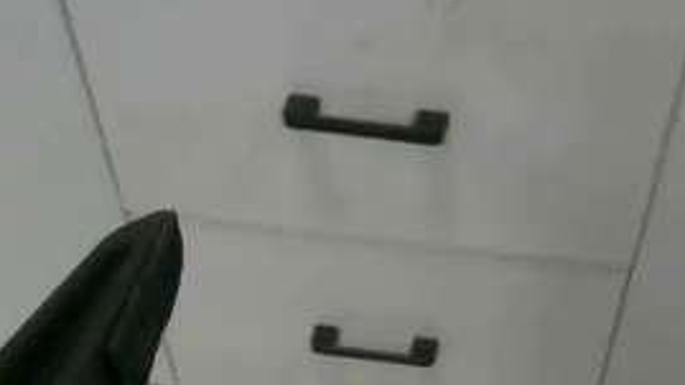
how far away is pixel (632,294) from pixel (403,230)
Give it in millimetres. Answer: Just about 171 millimetres.
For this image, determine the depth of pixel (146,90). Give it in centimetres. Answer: Roughly 55.3 centimetres from the viewpoint.
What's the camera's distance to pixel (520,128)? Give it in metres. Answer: Roughly 0.513 metres from the viewpoint.
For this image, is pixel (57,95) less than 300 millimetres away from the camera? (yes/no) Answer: no
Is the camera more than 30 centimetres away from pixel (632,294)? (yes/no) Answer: yes
